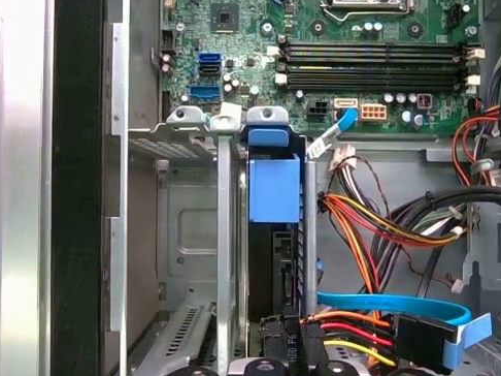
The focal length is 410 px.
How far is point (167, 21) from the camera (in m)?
0.31
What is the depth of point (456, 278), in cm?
31.7
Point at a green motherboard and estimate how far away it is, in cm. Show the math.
Location: (313, 24)
Endpoints: (162, 33), (478, 33)
Span in the image = 478 − 162 = 316 px
True span ≈ 24.1 cm
Depth = focal length × true span ÷ span in the image = 410 × 24.1 ÷ 316 = 31.3 cm
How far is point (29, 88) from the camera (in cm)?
32.4
